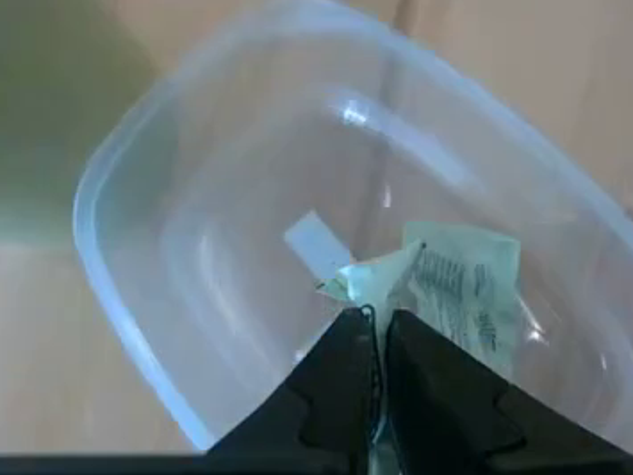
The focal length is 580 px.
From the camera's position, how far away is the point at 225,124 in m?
0.191

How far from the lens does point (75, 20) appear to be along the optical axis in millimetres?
137

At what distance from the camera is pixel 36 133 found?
0.136 meters

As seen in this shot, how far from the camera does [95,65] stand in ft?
0.482

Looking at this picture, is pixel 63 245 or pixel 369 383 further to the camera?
pixel 63 245

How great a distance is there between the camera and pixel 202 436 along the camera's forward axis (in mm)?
162

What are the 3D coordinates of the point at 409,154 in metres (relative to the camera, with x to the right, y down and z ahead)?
(0.028, -0.025, 0.175)

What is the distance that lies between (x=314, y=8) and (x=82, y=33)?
0.271ft

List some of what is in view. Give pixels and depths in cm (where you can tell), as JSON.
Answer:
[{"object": "white scrap", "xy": [318, 243], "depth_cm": 17.4}, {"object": "clear plastic bin", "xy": [163, 122]}]

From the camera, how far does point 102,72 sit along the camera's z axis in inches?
5.91

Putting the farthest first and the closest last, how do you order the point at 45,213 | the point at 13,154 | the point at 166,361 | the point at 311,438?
the point at 166,361 → the point at 45,213 → the point at 13,154 → the point at 311,438

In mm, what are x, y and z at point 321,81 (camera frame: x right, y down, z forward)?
(2, -51, 187)

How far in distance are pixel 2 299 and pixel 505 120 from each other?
17.5 cm

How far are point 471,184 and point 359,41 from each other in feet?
0.198

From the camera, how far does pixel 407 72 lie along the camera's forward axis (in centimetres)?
18.1

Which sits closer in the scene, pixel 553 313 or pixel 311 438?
pixel 311 438

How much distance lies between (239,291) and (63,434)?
2.86 inches

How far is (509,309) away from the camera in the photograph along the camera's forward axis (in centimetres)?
15.6
